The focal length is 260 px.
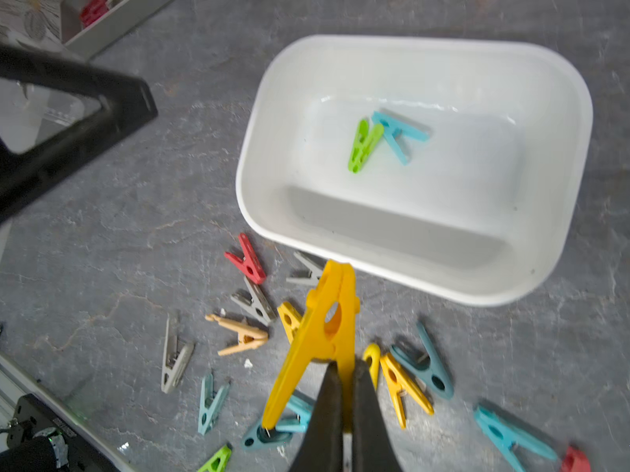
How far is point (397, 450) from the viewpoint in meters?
0.230

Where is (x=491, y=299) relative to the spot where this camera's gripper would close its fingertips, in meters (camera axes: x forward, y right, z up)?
(0.058, 0.098, 0.012)

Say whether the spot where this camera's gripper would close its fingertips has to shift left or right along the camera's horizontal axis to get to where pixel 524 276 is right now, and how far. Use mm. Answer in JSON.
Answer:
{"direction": "right", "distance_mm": 119}

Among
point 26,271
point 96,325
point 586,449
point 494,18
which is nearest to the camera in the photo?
point 586,449

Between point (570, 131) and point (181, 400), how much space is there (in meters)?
0.437

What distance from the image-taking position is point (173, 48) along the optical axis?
0.395 m

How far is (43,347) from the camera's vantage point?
1.461 ft

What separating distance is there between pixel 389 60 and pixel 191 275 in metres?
0.307

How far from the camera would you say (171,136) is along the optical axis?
0.379m

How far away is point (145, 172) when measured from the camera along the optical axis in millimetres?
392

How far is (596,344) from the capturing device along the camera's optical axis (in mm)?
179

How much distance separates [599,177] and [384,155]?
0.556 feet

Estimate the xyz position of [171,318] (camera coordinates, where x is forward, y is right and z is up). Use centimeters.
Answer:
(34.6, -17.2, -9.3)

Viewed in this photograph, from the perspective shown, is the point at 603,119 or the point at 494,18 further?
the point at 494,18

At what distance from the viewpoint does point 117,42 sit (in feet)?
1.470

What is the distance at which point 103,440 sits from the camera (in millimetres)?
378

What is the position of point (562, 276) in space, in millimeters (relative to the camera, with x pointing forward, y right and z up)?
(190, 193, -30)

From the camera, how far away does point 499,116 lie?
0.212m

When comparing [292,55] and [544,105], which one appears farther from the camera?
[292,55]

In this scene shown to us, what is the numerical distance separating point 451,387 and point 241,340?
20.4 centimetres

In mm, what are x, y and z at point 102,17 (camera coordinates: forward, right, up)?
(416, -309, 299)

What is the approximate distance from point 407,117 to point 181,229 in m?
0.296

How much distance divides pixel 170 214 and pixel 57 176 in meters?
0.263

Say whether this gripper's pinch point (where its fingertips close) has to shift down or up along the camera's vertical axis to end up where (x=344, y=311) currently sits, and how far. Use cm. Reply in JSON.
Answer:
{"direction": "up", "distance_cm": 2.6}

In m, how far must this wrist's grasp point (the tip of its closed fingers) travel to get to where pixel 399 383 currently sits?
0.157

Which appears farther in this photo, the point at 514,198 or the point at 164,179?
the point at 164,179

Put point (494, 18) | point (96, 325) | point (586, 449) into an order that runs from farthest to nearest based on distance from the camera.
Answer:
point (96, 325)
point (494, 18)
point (586, 449)
